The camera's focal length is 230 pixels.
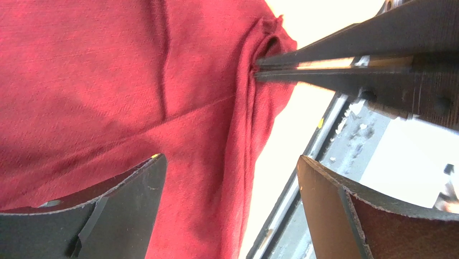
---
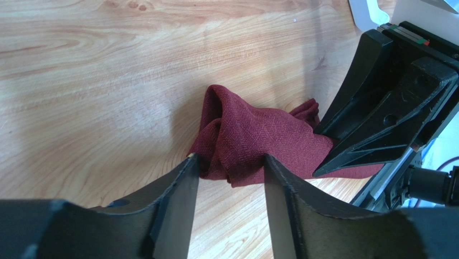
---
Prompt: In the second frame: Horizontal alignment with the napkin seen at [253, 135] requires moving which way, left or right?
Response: Easy: right.

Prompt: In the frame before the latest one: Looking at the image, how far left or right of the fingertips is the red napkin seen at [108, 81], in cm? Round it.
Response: Roughly 7 cm to the left for the red napkin seen at [108, 81].

